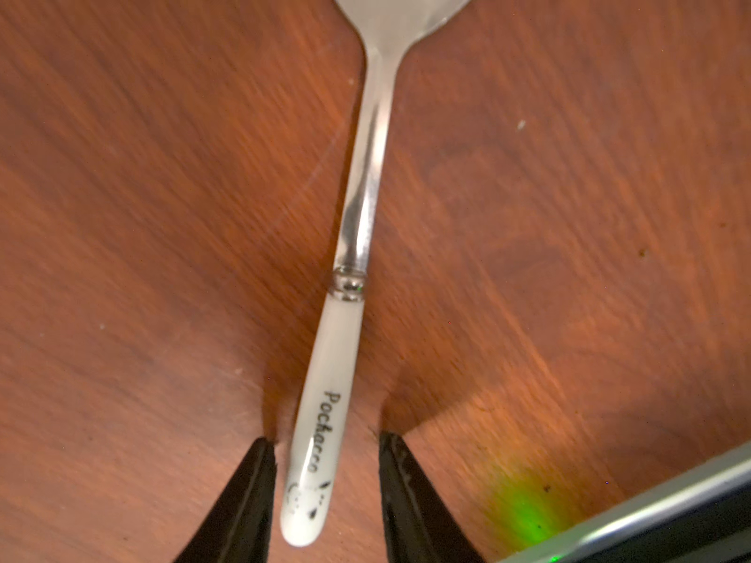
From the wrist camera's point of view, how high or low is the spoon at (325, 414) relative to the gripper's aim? 23 millimetres up
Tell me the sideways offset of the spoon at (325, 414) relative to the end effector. 2 millimetres left
